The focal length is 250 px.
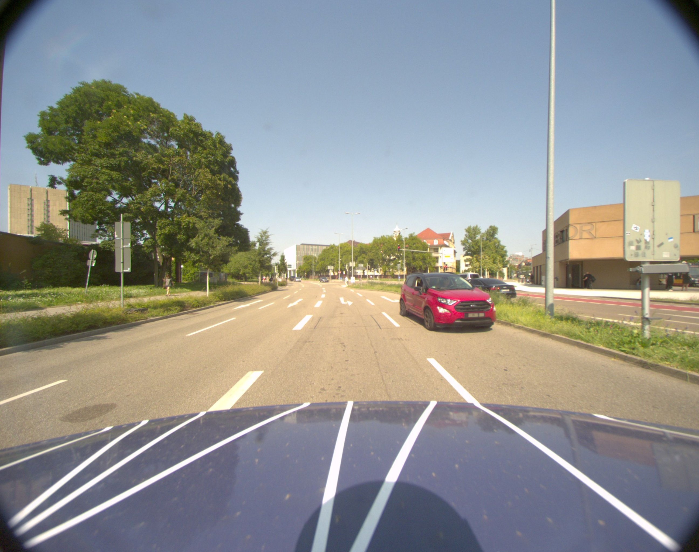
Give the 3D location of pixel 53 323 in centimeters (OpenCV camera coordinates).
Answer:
(-842, 126, 694)

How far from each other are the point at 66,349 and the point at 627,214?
13.1 meters

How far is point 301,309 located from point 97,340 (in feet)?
24.9

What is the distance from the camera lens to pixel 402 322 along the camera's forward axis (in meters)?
8.62

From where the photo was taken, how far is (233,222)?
2542cm

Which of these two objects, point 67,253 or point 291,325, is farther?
point 67,253

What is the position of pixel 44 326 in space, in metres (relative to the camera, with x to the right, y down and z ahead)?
(-8.29, 1.30, 6.63)

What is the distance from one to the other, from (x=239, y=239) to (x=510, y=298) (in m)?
26.9

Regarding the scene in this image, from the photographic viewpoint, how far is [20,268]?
819 inches

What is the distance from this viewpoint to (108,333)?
25.7 feet

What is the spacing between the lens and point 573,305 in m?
13.1

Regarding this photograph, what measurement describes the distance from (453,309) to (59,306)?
59.8ft

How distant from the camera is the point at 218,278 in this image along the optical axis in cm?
3794

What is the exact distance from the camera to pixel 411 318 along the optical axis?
9362mm

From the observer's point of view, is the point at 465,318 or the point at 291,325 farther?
the point at 291,325

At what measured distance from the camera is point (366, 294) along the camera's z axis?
2144cm

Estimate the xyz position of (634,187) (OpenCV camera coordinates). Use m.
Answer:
(5.48, -1.76, 4.74)

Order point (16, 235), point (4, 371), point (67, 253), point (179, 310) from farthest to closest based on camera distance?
1. point (67, 253)
2. point (16, 235)
3. point (179, 310)
4. point (4, 371)

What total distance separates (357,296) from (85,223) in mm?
27493

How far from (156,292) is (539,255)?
1859 inches

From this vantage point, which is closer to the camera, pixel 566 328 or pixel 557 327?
pixel 566 328

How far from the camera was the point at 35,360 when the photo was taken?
550 cm

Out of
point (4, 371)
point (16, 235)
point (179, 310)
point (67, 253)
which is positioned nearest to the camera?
point (4, 371)
